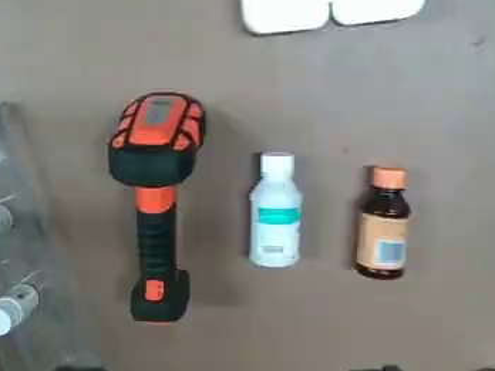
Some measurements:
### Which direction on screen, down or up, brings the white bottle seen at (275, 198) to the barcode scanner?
up

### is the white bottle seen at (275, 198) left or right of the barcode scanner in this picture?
right

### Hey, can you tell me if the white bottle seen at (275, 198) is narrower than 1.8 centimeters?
no

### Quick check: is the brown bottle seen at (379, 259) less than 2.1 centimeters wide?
no

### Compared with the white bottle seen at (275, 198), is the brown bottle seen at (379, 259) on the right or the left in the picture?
right

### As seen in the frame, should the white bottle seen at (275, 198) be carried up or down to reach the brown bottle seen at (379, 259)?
down

